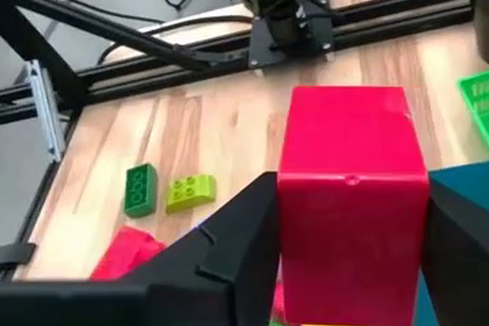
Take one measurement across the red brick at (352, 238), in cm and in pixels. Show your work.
Actual size ≈ 6.2 cm
Endpoints: (352, 325), (354, 86)
Size in the image = √((354 − 352)² + (325 − 86)²) = 239 px
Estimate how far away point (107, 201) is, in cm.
57.0
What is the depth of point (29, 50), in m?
0.625
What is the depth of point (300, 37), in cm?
63.2
